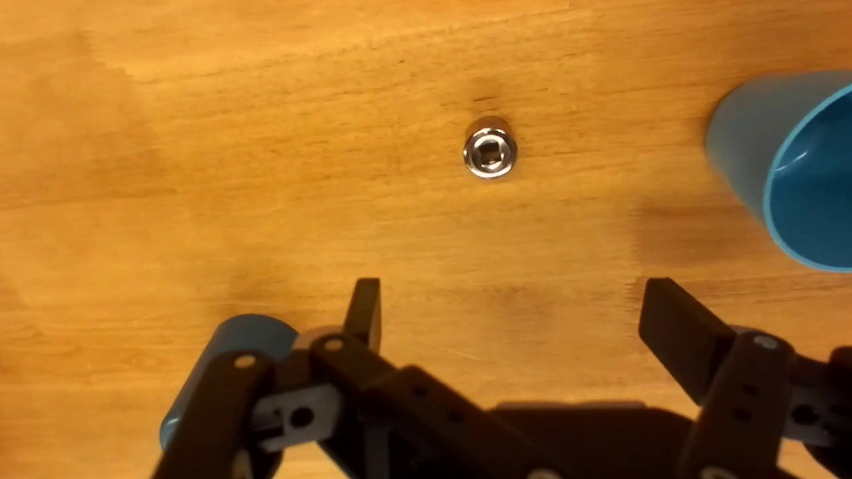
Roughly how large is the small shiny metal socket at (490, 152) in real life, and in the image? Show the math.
Real size ≈ 3.2 cm
Edges: (482, 117), (496, 177)
Size in the image = √((496 - 482)² + (177 - 117)²) = 62 px
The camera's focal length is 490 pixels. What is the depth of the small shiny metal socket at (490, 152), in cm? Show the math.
Distance = focal length · real size / size in the image = 490 · 3.2 / 62 = 25.3 cm
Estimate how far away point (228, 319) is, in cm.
34.5
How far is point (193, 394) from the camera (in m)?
0.097
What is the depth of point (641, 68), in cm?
24.7
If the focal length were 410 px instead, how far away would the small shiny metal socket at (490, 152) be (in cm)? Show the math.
Distance = focal length · real size / size in the image = 410 · 3.2 / 62 = 21.2 cm
